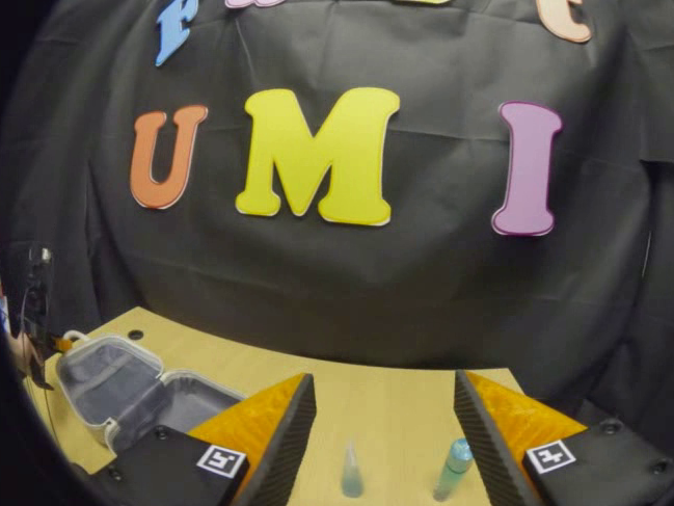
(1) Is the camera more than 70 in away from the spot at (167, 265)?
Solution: no
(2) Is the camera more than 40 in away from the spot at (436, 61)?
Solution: no
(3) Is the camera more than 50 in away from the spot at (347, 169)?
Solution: no
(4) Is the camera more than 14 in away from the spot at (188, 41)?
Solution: yes
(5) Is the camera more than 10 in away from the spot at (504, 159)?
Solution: yes
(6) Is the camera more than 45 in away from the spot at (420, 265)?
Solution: no
